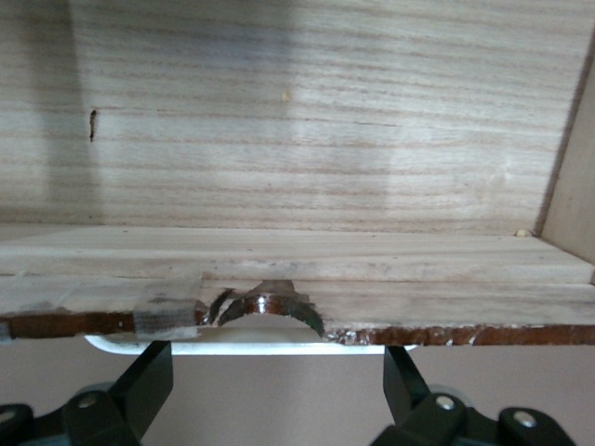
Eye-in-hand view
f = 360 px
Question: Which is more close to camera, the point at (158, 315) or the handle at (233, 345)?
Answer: The point at (158, 315).

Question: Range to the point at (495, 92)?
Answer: 18 cm.

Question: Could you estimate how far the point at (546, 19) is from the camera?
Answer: 17 cm.

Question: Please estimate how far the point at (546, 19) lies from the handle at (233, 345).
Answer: 21 cm.

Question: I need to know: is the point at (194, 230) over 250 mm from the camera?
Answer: No.

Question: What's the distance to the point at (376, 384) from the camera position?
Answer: 36 cm.

